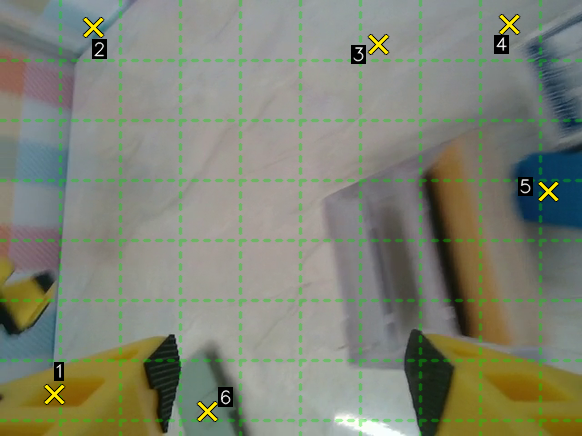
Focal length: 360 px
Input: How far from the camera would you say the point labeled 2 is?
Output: 27.0 inches.
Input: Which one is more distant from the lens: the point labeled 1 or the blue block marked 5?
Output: The blue block marked 5.
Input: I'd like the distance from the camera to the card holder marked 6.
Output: 13.4 inches.
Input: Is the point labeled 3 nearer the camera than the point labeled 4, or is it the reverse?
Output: The point labeled 4.
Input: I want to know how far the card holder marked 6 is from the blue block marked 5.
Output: 13.0 inches.
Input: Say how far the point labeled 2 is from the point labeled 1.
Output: 31.8 inches.
